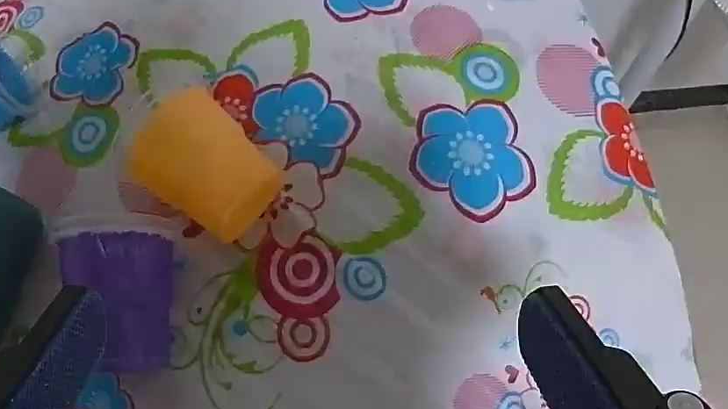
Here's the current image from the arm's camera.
Q1. Measuring x from the photo's centre, increasing to the right, is the purple cup located at column 127, row 269's horizontal error positive or negative?
A1. Negative

Q2. To move the purple cup located at column 127, row 269 toward the middle of the image, do I slide it right or left?
A2. Right

Q3. With scissors working up from the picture's bottom, which of the purple cup located at column 127, row 269 or the orange cup located at column 191, row 154 do they reach first?
A3. The purple cup

